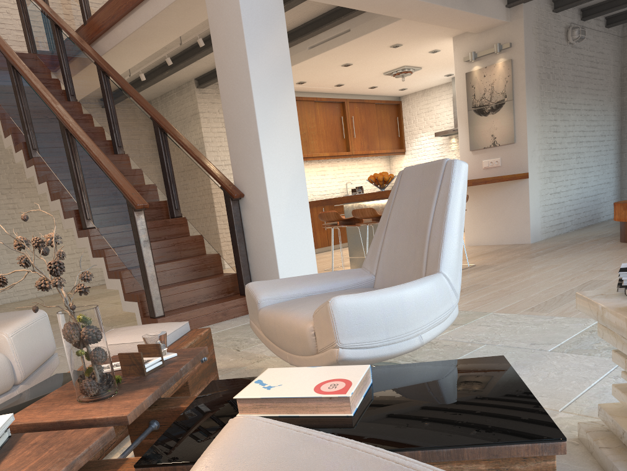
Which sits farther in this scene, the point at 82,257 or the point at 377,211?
the point at 82,257

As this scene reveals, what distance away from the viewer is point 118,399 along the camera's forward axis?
155 cm

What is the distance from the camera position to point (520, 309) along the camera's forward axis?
12.1 feet

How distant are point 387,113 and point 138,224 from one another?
8.43m

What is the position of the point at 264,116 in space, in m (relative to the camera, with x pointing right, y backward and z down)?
(-0.40, -4.61, -0.93)

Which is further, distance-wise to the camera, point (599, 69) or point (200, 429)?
point (599, 69)

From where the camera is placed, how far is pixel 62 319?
60.3 inches

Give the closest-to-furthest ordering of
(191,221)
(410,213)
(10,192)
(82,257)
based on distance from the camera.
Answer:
(410,213)
(191,221)
(10,192)
(82,257)

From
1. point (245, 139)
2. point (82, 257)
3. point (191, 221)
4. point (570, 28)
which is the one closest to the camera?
point (245, 139)

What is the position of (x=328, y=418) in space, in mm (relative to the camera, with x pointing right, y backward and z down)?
(38, -1308, 457)

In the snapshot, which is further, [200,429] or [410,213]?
[410,213]

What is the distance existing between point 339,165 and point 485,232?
421 centimetres

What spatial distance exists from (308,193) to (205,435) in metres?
9.51

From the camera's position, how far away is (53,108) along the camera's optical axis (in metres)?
5.00

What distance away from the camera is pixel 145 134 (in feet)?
19.1

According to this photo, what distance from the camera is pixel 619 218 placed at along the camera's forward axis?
6.26m

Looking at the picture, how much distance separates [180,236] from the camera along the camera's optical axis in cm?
552

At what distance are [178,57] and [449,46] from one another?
12.5 ft

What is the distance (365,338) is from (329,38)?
21.2ft

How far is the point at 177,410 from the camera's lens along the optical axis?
1653 mm

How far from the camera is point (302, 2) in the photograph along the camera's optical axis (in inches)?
241

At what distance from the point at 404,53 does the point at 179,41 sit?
10.6 ft

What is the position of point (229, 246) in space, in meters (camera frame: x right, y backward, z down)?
(-0.77, -5.01, 0.10)
